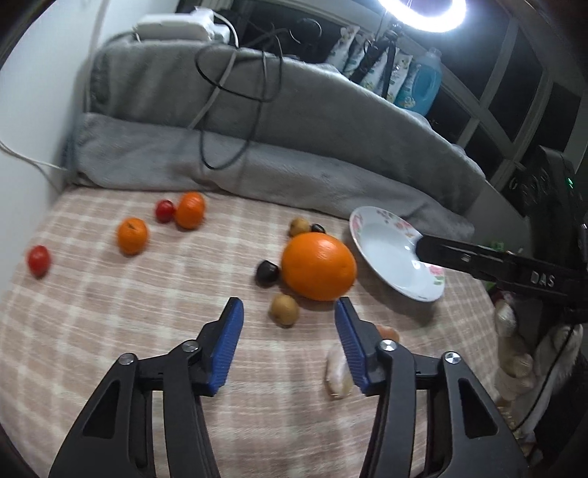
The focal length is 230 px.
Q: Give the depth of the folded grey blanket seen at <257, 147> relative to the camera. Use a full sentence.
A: Measured from the camera, the folded grey blanket seen at <257, 147> is 11.2 inches away.
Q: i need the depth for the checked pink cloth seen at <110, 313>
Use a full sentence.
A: The checked pink cloth seen at <110, 313> sits 5.4 inches from the camera.
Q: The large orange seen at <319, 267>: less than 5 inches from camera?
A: No.
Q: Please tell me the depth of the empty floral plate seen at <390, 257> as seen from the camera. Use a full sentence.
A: The estimated depth of the empty floral plate seen at <390, 257> from the camera is 12.3 inches.
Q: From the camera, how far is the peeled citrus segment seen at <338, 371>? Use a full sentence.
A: The camera is separated from the peeled citrus segment seen at <338, 371> by 6.0 inches.
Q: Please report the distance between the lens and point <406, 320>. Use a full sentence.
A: Relative to the camera, point <406, 320> sits at a depth of 9.3 inches.
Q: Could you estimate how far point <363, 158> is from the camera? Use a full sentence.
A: From the viewpoint of this photo, point <363, 158> is 13.5 inches away.
